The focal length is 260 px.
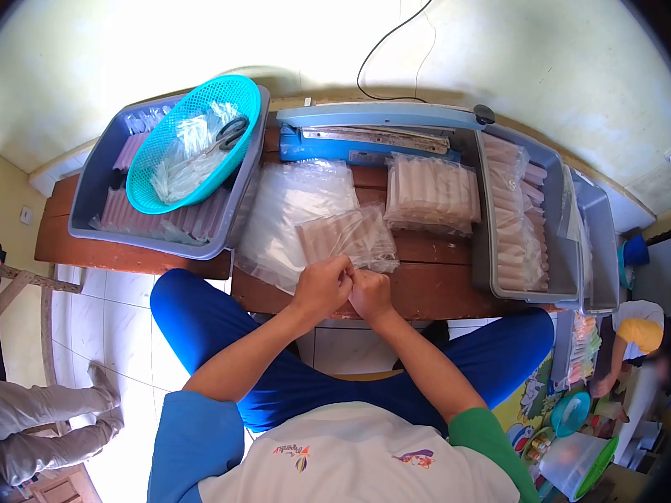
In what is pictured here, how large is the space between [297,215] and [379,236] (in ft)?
0.56

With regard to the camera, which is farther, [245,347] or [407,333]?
[407,333]

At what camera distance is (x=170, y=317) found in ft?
1.21

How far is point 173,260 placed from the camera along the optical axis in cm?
49.2

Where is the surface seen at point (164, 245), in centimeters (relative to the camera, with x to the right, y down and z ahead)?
(-28.0, -1.3, 35.8)

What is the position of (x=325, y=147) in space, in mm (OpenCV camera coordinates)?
(-19, -219, 513)

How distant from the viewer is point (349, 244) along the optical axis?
48.5cm

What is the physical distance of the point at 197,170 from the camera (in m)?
0.42

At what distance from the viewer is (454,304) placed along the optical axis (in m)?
0.50

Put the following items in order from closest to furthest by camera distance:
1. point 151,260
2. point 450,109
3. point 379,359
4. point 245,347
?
point 245,347 < point 450,109 < point 151,260 < point 379,359

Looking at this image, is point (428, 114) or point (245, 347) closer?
point (245, 347)

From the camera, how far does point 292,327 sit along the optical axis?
0.37 meters

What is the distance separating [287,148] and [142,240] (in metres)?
0.34

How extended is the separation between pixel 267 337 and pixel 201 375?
125mm

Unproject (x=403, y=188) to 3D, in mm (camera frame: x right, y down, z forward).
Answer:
(127, -117, 455)

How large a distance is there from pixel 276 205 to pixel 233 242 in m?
0.12

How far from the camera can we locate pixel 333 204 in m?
0.53

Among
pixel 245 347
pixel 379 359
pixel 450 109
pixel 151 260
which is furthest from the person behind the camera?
pixel 379 359

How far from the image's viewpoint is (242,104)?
44.3 cm

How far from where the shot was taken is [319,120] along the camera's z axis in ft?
1.48

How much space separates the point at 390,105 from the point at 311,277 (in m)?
0.34

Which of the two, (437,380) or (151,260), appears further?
(151,260)

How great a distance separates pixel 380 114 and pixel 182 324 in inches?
19.71
